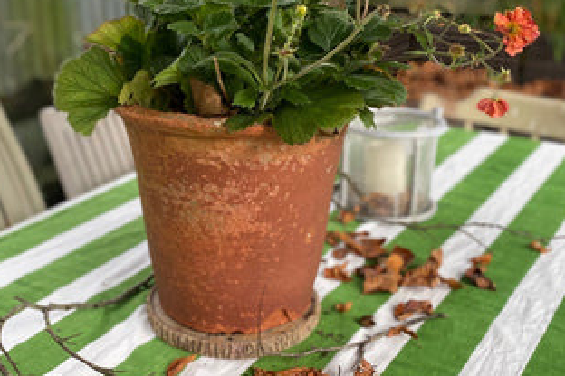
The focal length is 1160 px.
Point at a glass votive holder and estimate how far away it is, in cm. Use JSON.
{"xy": [392, 165], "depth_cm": 126.0}
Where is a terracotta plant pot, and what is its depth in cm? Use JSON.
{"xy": [230, 228], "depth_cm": 95.0}
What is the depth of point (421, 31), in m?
0.902
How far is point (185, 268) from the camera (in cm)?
98.2
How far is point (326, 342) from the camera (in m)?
1.018
